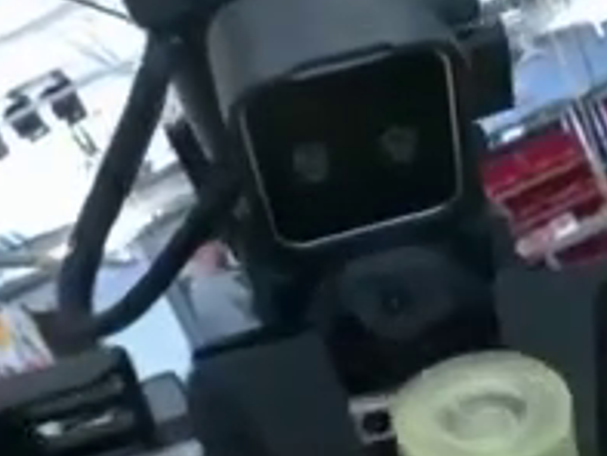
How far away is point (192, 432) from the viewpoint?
0.21 m

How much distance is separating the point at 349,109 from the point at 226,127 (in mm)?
37

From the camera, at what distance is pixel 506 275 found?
22.1cm

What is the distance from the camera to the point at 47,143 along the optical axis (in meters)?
4.75

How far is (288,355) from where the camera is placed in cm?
20.1

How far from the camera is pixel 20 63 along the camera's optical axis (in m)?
4.74

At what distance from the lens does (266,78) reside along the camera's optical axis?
0.701 ft

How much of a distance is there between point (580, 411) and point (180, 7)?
141 mm

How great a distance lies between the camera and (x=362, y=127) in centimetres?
21.8

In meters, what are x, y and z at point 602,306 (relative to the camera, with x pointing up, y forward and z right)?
(-0.016, 0.198, 0.061)

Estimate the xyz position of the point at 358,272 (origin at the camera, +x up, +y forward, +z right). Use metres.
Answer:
(-0.011, 0.229, 0.013)

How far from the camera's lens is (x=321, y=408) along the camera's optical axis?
194 millimetres

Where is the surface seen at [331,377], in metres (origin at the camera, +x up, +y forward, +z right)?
(-0.030, 0.198, 0.006)

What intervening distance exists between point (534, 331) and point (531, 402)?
0.238ft

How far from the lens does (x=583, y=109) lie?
183.35 inches

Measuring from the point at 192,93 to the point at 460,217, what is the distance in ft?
0.24
